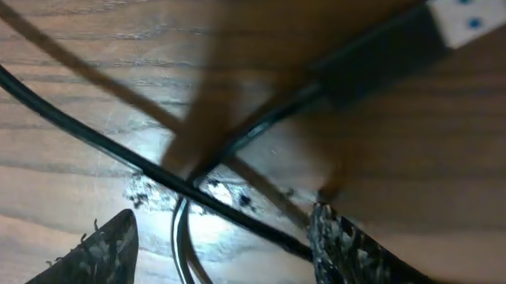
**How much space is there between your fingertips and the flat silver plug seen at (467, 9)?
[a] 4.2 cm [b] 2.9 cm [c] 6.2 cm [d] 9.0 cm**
[d]

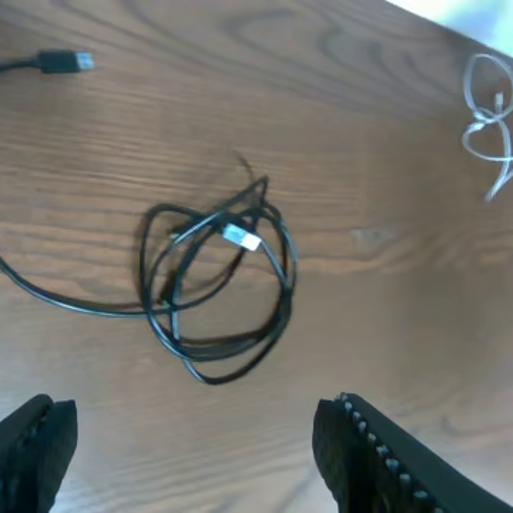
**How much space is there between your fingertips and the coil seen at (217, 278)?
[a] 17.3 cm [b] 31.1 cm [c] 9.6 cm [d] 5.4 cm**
[b]

